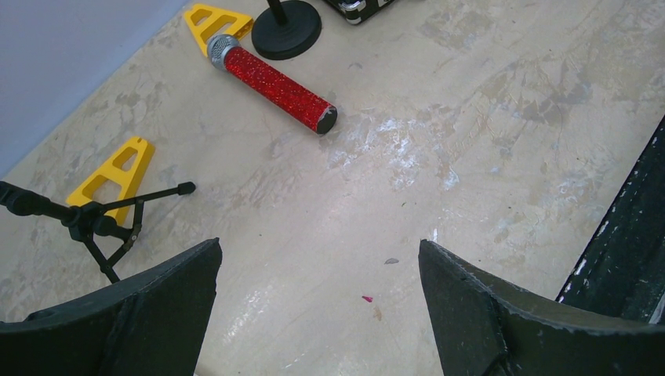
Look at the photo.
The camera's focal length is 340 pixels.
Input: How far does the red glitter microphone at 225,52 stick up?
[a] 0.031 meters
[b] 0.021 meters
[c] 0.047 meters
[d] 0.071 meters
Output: c
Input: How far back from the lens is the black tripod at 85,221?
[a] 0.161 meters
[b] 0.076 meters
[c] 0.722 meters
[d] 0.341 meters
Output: d
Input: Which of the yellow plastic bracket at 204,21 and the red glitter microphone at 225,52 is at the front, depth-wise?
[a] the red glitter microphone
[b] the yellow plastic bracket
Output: a
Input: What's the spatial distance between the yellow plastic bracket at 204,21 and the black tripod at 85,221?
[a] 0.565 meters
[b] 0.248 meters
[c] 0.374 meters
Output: c
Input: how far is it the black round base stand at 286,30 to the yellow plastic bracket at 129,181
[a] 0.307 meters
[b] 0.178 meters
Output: a
